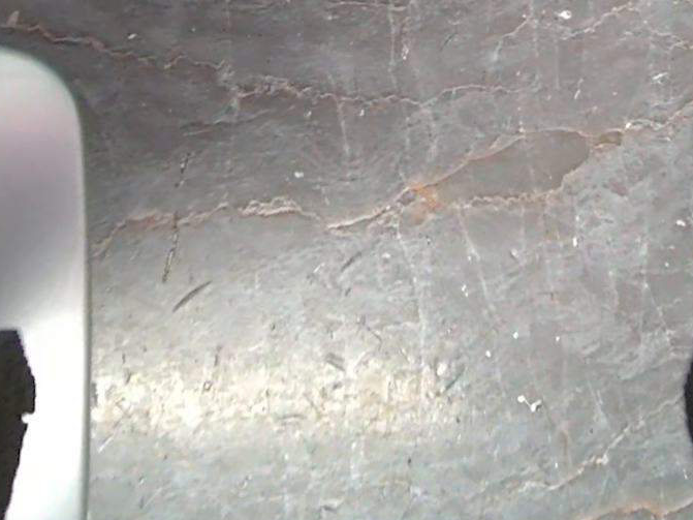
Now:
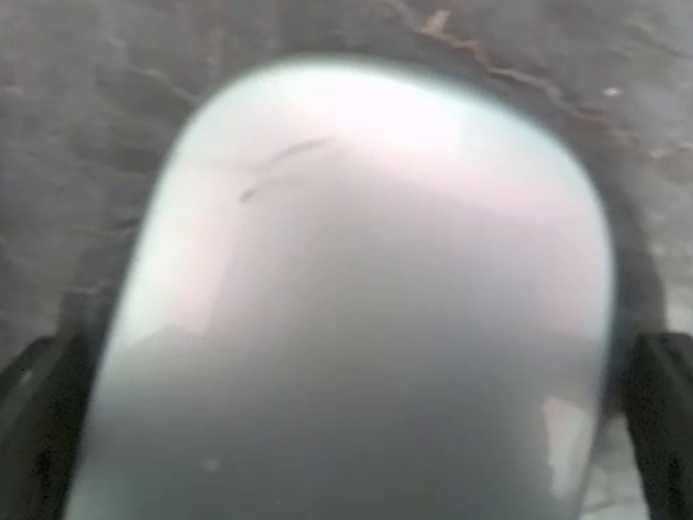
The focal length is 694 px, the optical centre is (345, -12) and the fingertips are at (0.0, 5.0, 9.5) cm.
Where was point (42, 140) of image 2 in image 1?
out of view
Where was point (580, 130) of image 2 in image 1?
[119, 62]
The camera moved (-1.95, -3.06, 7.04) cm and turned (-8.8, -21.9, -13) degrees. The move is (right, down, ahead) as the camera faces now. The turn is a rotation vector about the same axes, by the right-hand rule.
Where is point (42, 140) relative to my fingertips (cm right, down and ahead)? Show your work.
Match in image 1: out of view, so can't triangulate
Depth by eye: about 9.0 cm
Right of the camera: about -3.9 cm
Down from the camera: about 1.8 cm
Offset = (right, down, depth) - fingertips = (-3.9, 1.8, 9.0) - (0.0, 5.0, 9.5) = (-3.9, -3.2, -0.5) cm
If I closed now, would that point be between the fingertips? no
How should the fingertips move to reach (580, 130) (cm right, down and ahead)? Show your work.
Match in image 1: (119, 62)
Lens distortion: small
Corrected for the turn = (119, 62) rotated by (8.8, 21.9, 13) degrees = (392, -67)
Shift in y = -67 - 130 = -197 px
Pixels from centre = -67 - (-12) = -55 px
Depth = (focal length * move down - pixels from centre * move ahead) / shift = (694 * (-3.06) - (-55) * 7.04) / (-197) = (-2123.64 - (-387.2)) / (-197) = -1736.44 / (-197) = 8.8 cm
Right of the camera = (x - centre x) * depth / focal length = (580 - 345) * 8.8 / 694 = 3.0 cm
Down from the camera = (y - centre y) * depth / focal length = (130 - (-12)) * 8.8 / 694 = 1.8 cm
Offset = (right, down, depth) - fingertips = (3.0, 1.8, 8.8) - (0.0, 5.0, 9.5) = (3.0, -3.2, -0.7) cm
If I closed now, would that point be between the fingertips? no
